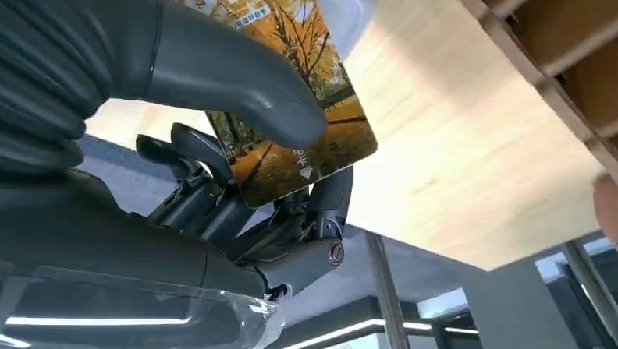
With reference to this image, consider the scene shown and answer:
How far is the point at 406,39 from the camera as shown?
0.178 m

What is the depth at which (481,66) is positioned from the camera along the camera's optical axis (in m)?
0.198

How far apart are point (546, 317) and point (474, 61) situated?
88.8cm

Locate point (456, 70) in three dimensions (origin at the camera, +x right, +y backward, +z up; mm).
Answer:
(87, -198, 62)

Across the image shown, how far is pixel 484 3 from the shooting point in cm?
8.8

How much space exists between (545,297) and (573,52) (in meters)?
0.984

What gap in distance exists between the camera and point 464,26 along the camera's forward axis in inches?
6.92

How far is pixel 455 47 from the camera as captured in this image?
0.186m

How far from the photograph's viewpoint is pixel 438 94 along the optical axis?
21.1 cm

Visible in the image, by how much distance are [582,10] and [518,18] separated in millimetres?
19

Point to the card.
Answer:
(342, 135)

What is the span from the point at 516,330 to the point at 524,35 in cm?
96.1

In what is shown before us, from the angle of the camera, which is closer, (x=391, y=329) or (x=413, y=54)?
(x=413, y=54)

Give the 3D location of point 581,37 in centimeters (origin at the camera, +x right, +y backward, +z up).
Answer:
(6.8, -8.2, 3.4)

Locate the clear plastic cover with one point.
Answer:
(138, 315)

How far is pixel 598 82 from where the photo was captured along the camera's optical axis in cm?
10.0

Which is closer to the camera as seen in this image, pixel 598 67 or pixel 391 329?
pixel 598 67

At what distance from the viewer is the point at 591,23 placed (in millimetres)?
82

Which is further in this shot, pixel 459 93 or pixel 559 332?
pixel 559 332
